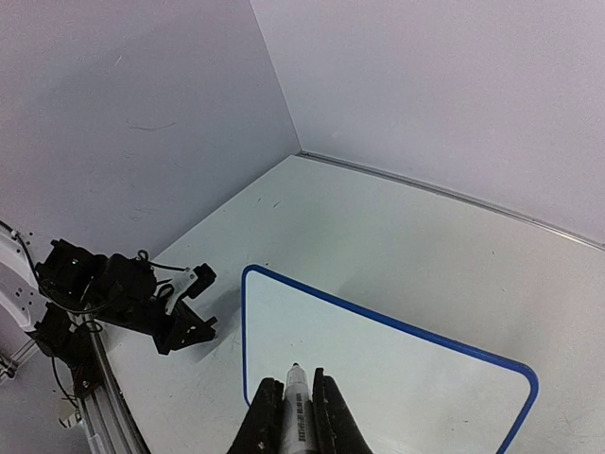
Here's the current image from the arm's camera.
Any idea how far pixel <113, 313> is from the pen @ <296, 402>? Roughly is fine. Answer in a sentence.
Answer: I get 0.39 m.
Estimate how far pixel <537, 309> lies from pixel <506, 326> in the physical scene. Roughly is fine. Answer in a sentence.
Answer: It's about 0.06 m.
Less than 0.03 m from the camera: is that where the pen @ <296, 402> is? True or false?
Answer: False.
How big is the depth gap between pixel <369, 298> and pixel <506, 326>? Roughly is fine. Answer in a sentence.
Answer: Pixel <369, 298> sits 0.12 m further back.
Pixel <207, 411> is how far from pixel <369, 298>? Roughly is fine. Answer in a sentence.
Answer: The distance is about 0.30 m.
